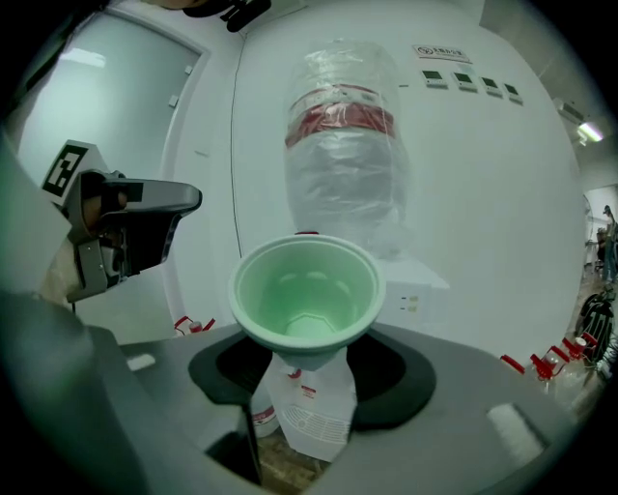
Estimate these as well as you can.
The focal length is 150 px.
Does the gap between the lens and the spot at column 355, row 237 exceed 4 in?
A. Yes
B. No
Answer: A
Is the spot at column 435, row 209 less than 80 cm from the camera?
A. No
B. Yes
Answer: B
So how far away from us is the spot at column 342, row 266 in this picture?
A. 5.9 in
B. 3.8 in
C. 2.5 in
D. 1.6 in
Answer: B
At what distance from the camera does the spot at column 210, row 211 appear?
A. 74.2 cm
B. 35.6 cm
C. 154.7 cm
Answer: A
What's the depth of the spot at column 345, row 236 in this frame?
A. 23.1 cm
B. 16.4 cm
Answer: A
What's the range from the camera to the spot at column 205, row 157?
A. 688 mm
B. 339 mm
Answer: A
